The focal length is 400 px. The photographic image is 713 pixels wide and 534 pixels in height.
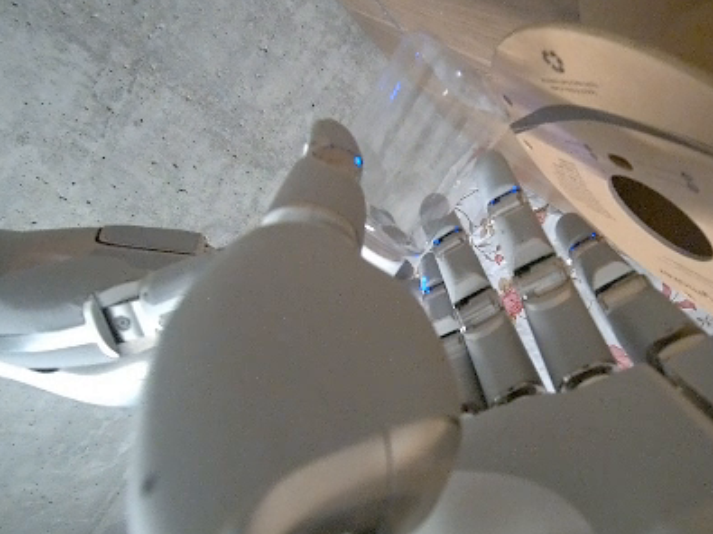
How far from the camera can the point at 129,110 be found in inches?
28.33

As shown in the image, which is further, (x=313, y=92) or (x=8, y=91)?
(x=313, y=92)

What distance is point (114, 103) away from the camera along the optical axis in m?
0.710

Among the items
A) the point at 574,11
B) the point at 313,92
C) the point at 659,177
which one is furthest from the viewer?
the point at 313,92

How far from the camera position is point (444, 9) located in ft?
1.213

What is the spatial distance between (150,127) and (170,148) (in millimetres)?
38

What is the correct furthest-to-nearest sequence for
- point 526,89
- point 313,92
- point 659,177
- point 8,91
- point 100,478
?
point 100,478
point 313,92
point 8,91
point 526,89
point 659,177

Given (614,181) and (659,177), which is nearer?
(659,177)

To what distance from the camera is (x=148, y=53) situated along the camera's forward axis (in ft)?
2.270

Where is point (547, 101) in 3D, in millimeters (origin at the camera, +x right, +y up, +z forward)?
(80, 63, 160)

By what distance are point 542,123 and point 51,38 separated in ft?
2.317

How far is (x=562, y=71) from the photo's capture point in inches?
5.17

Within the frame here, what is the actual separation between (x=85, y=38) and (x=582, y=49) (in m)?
0.732

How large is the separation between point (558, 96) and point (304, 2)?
0.675 metres

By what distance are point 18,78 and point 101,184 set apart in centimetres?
15.1

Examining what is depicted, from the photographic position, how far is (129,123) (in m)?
0.728

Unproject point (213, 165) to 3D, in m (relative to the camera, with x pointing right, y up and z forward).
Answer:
(-0.241, 0.163, 0.796)

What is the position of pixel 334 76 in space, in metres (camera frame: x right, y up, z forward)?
(-0.029, 0.317, 0.785)

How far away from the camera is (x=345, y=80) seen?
79.3cm

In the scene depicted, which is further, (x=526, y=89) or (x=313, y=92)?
(x=313, y=92)

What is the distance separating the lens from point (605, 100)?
0.400 feet

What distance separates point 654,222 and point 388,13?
45.2 cm

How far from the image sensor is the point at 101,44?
0.671 m
